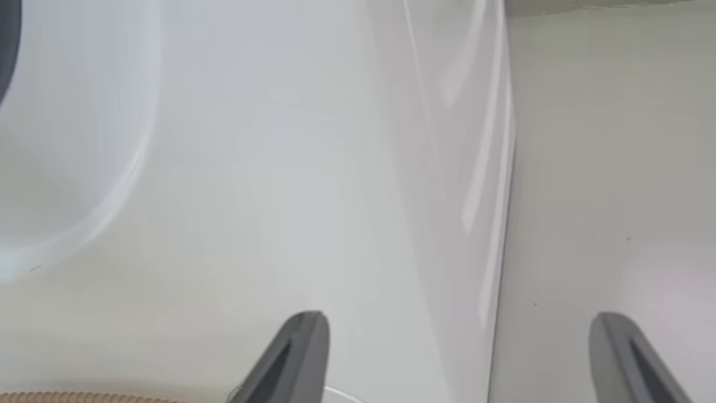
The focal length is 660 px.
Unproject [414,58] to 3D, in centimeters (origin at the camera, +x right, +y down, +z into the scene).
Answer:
(2.3, -5.8, 26.8)

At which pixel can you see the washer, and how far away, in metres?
(223, 12), 0.231 metres

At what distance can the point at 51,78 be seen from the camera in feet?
0.952

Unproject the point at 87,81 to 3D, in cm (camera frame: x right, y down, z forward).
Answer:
(-11.1, -4.9, 28.6)

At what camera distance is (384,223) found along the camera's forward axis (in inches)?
11.07

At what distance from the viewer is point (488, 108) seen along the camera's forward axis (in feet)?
1.581

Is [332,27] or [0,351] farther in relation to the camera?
[0,351]

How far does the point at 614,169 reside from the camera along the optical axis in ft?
2.056

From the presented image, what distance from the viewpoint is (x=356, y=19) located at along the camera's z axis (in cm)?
22.0

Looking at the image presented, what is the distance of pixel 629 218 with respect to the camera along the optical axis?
1.913ft

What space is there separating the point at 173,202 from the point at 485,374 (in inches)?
9.66

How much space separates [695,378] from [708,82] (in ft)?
1.258

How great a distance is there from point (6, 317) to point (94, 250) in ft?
0.346

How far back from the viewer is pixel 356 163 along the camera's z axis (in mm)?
262

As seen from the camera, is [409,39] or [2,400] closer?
[409,39]

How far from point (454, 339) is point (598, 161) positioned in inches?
14.55

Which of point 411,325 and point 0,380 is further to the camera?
point 0,380

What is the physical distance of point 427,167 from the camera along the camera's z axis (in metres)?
0.285
